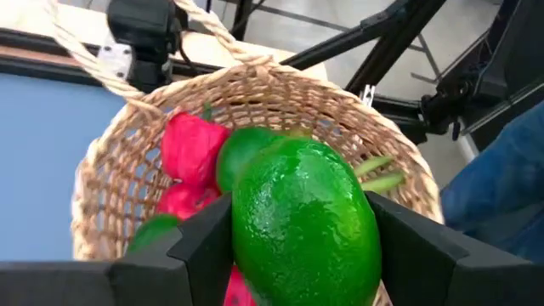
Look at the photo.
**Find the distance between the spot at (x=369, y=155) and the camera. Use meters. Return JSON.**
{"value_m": 0.338}

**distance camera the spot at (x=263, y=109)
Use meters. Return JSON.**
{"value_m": 0.358}

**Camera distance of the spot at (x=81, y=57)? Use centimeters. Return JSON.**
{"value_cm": 19.4}

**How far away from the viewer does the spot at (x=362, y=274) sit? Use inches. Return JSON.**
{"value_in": 3.0}

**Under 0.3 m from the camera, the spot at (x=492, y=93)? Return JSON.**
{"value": false}

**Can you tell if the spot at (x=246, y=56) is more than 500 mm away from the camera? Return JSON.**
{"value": false}

